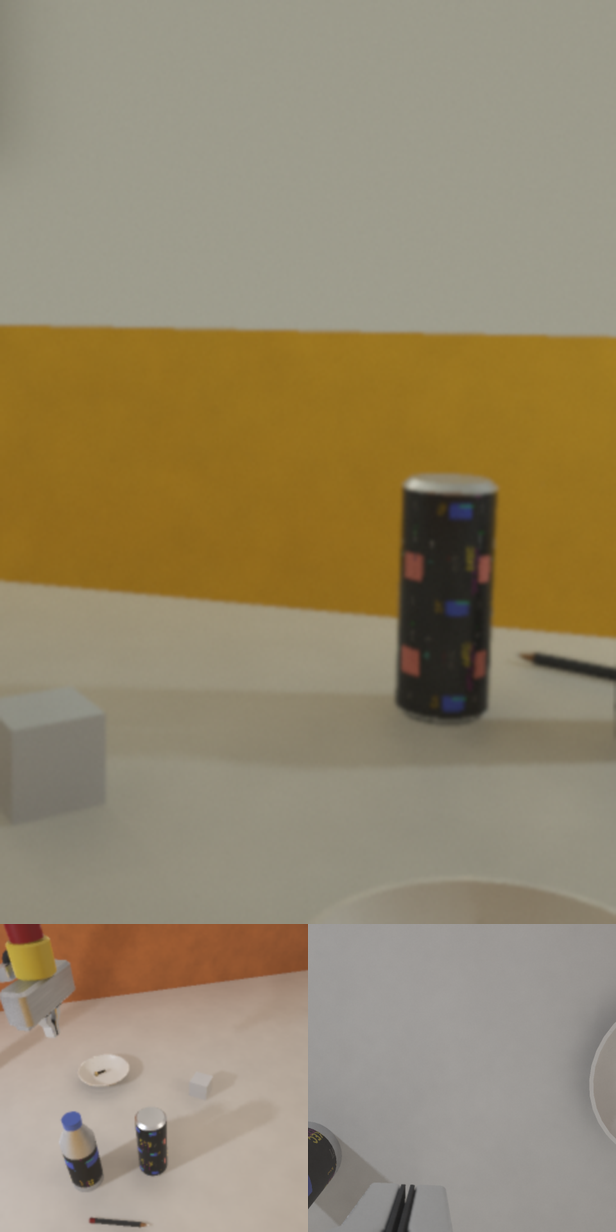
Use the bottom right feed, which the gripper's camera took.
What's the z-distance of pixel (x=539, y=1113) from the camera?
33.1 centimetres
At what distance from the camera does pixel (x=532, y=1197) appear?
34.4 centimetres
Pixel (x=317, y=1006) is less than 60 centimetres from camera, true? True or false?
true
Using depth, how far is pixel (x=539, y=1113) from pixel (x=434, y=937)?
16.2 centimetres
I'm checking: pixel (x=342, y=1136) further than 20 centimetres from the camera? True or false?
true
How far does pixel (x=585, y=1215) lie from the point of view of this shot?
34.6 centimetres
